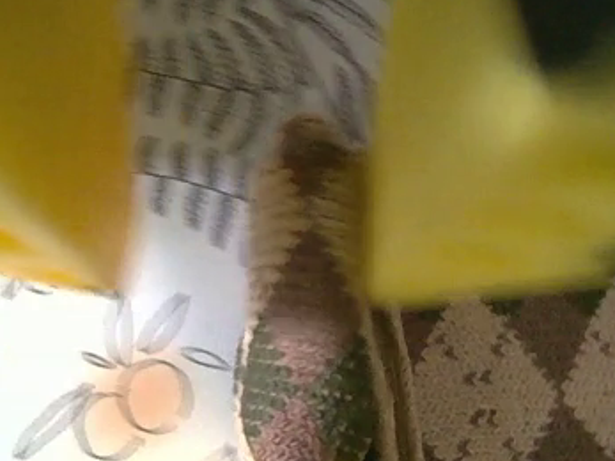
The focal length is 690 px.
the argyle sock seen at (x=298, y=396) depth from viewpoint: 0.087 m.
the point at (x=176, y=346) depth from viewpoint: 0.106 m.
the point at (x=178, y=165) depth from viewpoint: 0.113 m.
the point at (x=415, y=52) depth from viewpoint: 0.065 m.
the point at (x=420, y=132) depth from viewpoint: 0.062 m.
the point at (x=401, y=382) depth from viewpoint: 0.104 m.
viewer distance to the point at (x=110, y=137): 0.082 m.
